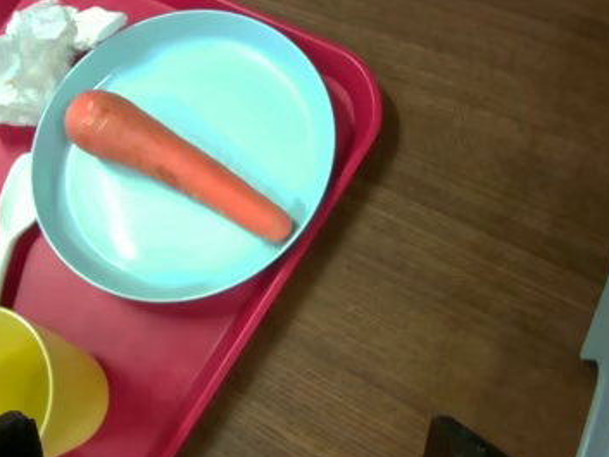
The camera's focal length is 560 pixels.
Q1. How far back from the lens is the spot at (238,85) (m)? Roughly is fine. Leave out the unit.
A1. 0.35

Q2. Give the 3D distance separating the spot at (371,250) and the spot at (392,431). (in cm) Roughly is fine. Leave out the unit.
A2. 9

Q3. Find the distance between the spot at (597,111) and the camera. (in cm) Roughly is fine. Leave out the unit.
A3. 33

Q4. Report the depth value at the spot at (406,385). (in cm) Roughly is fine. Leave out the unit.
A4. 29

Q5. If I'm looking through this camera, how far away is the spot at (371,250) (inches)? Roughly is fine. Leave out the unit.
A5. 12

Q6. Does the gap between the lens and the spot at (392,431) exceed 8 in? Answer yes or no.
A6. Yes

